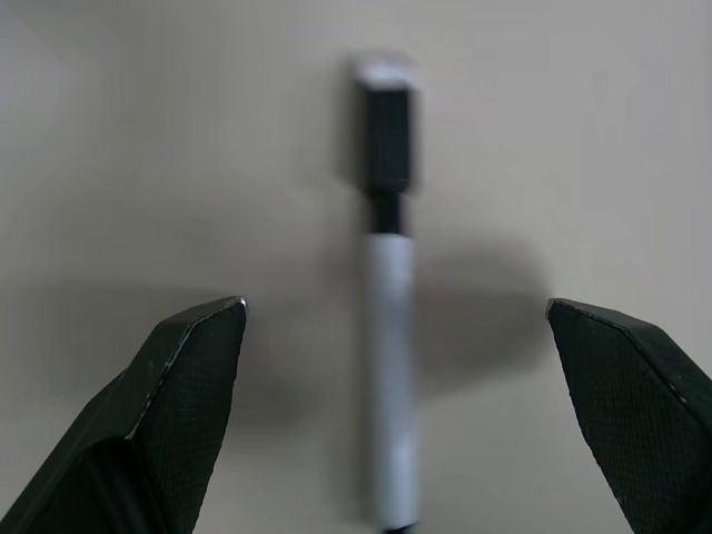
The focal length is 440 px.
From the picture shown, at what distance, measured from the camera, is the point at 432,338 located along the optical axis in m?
0.10

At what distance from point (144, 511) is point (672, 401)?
7.6 centimetres

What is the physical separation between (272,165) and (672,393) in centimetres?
8.5

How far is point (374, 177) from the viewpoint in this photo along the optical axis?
0.318 feet

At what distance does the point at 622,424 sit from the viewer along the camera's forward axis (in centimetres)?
7.2

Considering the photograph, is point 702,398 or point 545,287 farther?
point 545,287

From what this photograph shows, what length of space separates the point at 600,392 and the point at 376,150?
6.6 cm

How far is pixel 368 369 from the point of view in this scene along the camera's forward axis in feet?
0.33

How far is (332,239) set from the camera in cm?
10.0

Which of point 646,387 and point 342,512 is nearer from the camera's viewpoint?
point 646,387

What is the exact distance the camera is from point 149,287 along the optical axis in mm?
99

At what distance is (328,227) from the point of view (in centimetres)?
9.8

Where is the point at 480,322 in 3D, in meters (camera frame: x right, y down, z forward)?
(0.029, 0.012, 0.101)

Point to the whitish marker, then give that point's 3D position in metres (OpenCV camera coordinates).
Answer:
[386,333], at (0.007, 0.014, 0.099)

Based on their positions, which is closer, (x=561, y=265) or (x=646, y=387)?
(x=646, y=387)

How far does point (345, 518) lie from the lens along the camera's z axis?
0.327 ft

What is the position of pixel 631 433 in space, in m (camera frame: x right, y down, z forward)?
(0.045, 0.027, 0.070)

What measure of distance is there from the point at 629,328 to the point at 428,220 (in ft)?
0.15
